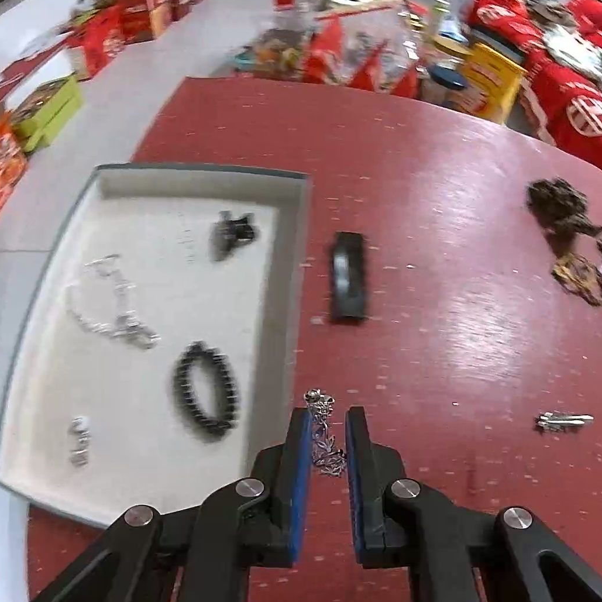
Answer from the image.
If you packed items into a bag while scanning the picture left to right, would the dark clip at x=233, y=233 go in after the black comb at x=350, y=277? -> no
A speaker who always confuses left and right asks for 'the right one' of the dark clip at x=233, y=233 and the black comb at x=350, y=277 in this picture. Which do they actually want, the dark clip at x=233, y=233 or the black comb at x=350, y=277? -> the dark clip
